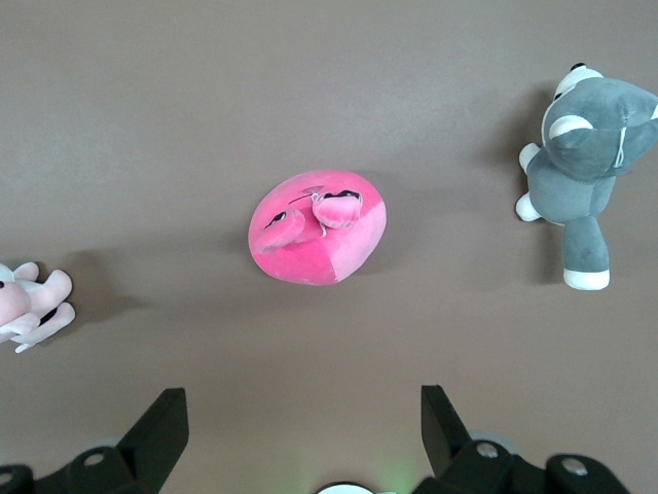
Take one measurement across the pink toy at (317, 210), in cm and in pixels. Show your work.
Real span ~ 14.7 cm
Edge pixels: (317, 170), (317, 284)
Span in pixels = 284 - 170 = 114 px
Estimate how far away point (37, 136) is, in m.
0.594
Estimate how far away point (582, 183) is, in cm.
48.8
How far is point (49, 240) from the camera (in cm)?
62.5
